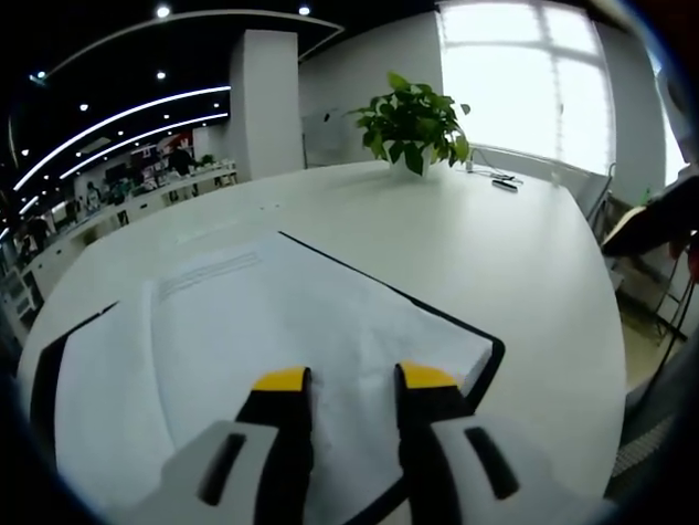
Check which of the spot at pixel 499,148 and the spot at pixel 380,247 is farther from the camera. Tell me briefly.
I think the spot at pixel 499,148.

does the spot at pixel 269,224 exceed 60 cm in distance from the camera
(yes/no)
no

Please report the distance between the lens and the spot at pixel 265,161. I need it in centimetres. Tell me briefly.
That's 244.1 cm.

Need depth of the spot at pixel 358,457 from the camera. I need it in centimetres. Tell me briefly.
Looks like 7.5 cm.

Pick the nearer of the spot at pixel 458,313 and the spot at pixel 340,71. Tell me briefly.
The nearer one is the spot at pixel 458,313.

